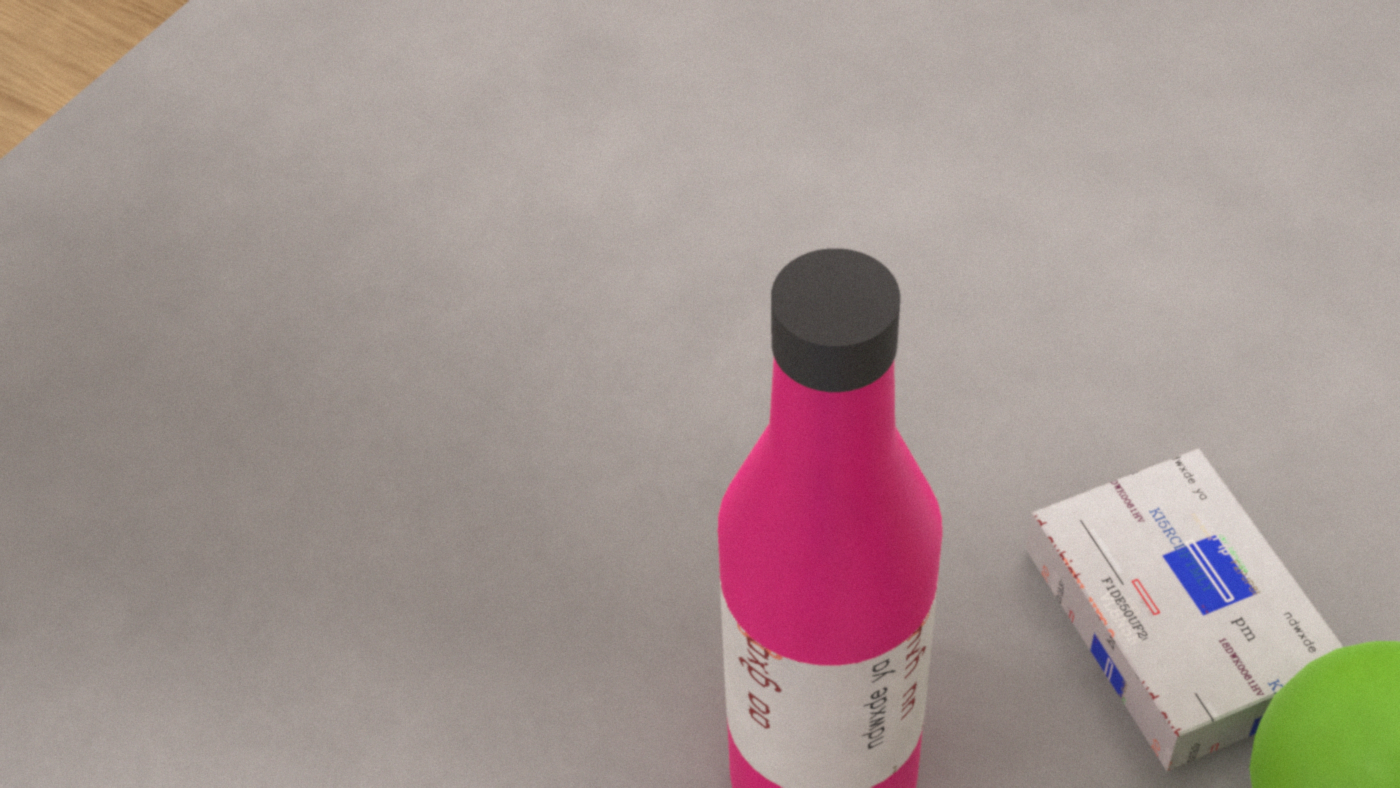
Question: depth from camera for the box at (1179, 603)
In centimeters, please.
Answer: I'd say 66.3 cm.

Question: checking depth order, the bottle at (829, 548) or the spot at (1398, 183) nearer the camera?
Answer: Going with the bottle at (829, 548).

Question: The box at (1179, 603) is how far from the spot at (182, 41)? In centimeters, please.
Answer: 48.8 cm or so.

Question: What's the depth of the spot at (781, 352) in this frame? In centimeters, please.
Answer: The spot at (781, 352) sits about 47.9 cm away.

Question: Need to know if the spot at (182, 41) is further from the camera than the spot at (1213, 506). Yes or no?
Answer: Yes

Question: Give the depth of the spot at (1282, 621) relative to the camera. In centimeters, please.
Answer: I'd say 65.7 cm.

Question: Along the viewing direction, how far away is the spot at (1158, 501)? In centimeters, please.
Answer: The spot at (1158, 501) sits about 68.8 cm away.

